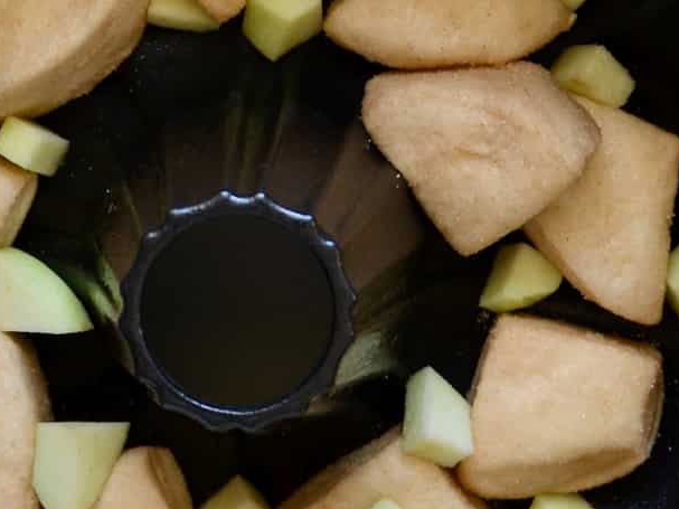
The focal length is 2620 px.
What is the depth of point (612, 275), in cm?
52.2
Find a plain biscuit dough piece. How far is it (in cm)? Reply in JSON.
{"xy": [479, 144], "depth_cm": 51.1}
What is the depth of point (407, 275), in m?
0.543
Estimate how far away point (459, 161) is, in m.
0.515
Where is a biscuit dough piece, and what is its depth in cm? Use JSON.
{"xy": [26, 39], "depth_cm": 51.4}
